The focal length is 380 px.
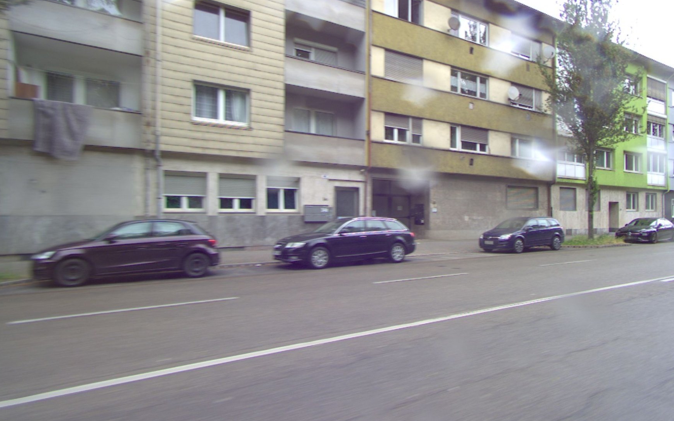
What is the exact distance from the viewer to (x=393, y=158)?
1786 cm

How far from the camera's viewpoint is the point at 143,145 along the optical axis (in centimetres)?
1315

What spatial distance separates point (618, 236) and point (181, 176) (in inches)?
852

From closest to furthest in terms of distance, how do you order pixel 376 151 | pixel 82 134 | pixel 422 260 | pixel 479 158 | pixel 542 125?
pixel 422 260 → pixel 82 134 → pixel 376 151 → pixel 479 158 → pixel 542 125

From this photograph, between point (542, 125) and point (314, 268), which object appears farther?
point (542, 125)

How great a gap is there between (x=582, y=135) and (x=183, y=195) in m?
19.5

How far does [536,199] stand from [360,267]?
18511 mm

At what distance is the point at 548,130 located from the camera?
77.0 ft

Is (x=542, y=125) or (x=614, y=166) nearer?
(x=542, y=125)

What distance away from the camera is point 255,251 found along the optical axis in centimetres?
1292

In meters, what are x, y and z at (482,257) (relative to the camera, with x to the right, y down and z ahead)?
(4.60, 1.45, 11.85)

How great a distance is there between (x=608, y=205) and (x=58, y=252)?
33.3m

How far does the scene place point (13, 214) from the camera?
37.8 ft

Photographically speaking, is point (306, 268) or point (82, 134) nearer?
point (306, 268)

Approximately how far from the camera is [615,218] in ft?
91.7

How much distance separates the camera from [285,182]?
15819 millimetres

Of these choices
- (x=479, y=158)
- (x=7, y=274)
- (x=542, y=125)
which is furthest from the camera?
(x=542, y=125)

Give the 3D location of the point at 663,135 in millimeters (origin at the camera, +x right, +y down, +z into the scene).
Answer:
(27423, -6045, 30785)

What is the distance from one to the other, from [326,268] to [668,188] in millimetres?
36997

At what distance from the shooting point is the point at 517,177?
22660 millimetres

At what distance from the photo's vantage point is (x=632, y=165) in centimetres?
2907

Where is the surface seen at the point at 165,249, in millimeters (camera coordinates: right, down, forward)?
(-4069, 902, 9240)

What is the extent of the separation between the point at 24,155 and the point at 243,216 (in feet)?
22.2
